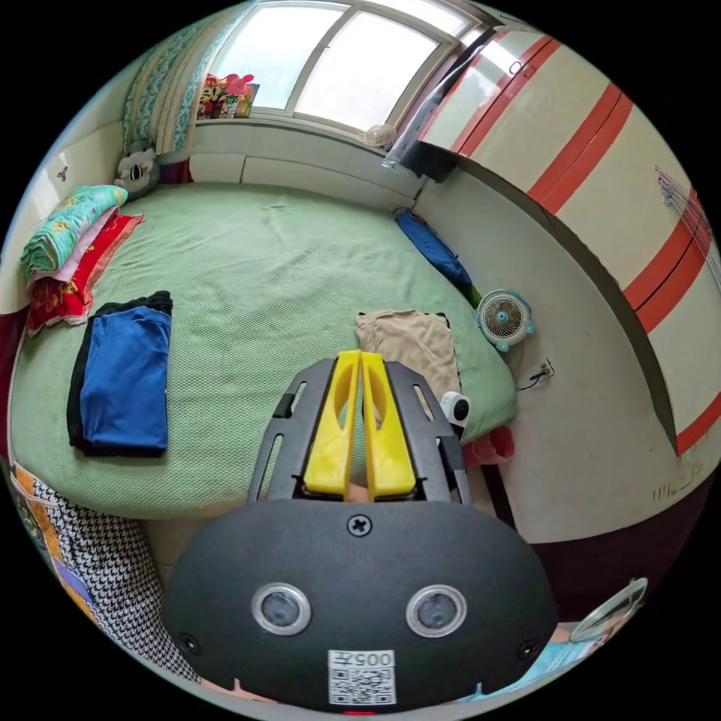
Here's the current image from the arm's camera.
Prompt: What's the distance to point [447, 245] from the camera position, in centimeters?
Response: ~118.7 centimeters

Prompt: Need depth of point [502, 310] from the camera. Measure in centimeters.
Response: ~89.8 centimeters

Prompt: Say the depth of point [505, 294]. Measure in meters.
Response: ~0.881 meters

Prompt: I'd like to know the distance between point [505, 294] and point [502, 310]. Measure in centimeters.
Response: ~8.2 centimeters

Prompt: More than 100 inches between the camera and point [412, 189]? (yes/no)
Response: no

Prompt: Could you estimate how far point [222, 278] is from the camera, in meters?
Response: ~0.532 meters

